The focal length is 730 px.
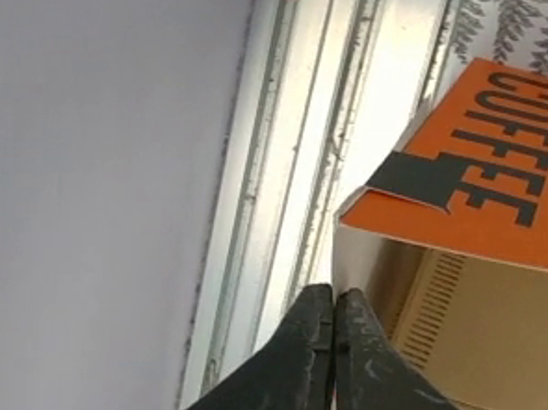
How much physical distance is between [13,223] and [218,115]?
0.12m

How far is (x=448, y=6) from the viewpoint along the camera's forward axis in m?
0.23

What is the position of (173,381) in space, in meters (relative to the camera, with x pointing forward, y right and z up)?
(0.358, -0.048, -0.086)

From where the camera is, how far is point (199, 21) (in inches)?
10.13

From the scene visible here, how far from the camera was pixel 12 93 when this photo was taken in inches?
7.05

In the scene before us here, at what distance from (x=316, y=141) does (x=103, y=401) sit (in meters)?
0.13

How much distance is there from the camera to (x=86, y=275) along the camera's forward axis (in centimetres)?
24.2

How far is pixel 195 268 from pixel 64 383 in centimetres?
9.6

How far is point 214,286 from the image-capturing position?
34.2cm

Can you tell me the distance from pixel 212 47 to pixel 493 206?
0.16 meters

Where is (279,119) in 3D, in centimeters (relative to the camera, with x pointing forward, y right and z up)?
(30.0, 0.3, 3.5)

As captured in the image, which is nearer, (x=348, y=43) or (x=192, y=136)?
(x=348, y=43)

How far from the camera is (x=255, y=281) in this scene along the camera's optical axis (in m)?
0.33

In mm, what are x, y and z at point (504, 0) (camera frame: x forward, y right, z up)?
(220, 72, 64)

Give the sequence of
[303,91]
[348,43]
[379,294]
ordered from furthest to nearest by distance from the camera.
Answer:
1. [303,91]
2. [348,43]
3. [379,294]

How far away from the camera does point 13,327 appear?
0.21 metres

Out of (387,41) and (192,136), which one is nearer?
(387,41)

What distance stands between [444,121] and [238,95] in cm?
15.2

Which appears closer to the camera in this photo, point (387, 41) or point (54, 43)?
point (54, 43)

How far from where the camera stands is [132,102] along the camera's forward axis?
0.765ft

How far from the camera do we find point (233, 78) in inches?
12.05

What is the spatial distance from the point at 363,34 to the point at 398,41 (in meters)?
0.02

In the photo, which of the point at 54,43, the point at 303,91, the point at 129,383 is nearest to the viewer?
the point at 54,43
